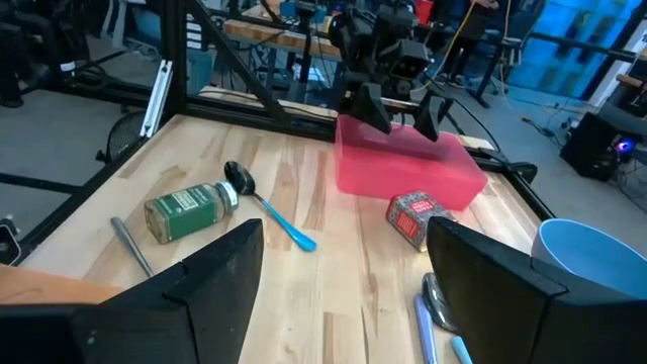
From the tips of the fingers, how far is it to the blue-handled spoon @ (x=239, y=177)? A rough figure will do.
~406 mm

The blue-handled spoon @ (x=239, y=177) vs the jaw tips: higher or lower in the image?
higher

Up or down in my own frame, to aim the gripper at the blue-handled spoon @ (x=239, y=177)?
down

